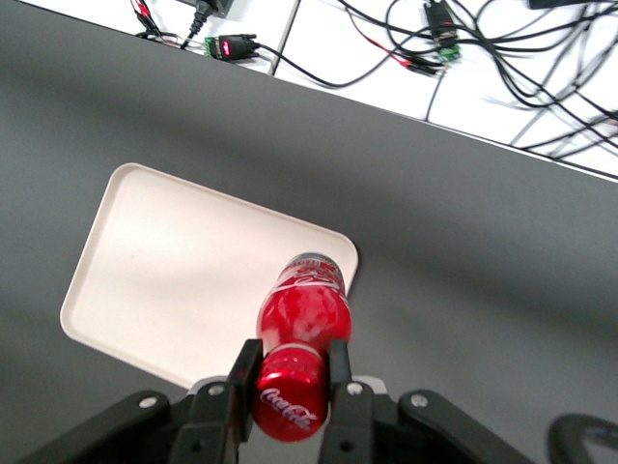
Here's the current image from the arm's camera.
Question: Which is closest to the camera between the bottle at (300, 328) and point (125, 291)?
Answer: bottle at (300, 328)

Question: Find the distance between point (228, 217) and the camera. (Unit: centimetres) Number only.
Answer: 52.5

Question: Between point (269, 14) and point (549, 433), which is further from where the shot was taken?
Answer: point (269, 14)

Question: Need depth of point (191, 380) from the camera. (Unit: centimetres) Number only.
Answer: 50.6

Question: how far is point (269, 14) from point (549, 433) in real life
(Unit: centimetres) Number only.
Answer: 68.9

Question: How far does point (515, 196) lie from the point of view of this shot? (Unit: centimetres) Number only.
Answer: 48.9

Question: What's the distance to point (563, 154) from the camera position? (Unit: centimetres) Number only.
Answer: 49.6

